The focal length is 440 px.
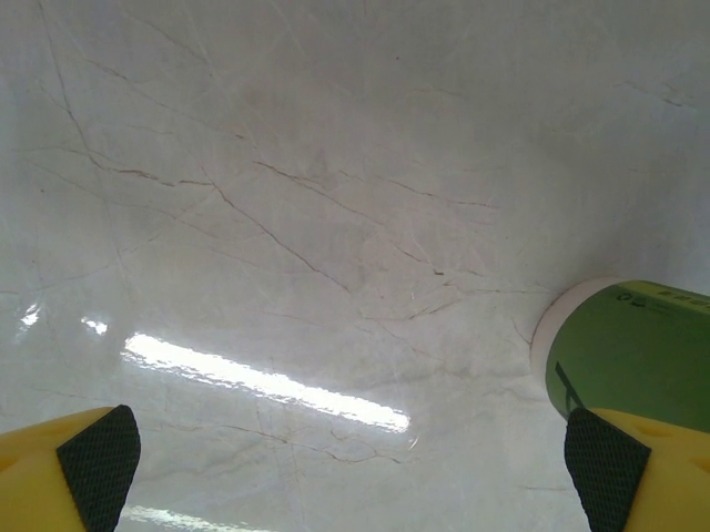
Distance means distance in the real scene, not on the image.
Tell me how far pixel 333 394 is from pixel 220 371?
44mm

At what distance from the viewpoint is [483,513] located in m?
0.21

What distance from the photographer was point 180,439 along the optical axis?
0.16m

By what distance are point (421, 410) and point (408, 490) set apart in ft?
0.14

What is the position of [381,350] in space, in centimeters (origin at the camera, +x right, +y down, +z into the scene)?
(1.3, 3.3, 17.0)

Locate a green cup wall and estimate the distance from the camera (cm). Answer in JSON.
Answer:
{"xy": [634, 349], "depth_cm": 13.9}

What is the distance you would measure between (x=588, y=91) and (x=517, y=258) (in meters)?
0.07

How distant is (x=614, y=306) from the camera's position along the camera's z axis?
0.513ft

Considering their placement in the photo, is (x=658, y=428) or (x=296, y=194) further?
(x=296, y=194)

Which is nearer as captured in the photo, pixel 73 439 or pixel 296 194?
pixel 73 439

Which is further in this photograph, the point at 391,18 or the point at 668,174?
the point at 668,174

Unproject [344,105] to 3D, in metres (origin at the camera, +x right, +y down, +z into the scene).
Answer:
(-0.001, -0.052, 0.141)

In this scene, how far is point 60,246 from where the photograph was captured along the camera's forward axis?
0.14 metres

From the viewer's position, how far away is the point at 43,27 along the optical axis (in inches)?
4.69

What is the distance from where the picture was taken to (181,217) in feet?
0.46

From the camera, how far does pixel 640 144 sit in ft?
0.55

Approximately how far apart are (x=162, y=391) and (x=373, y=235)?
0.311 ft

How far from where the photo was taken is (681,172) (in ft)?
0.57
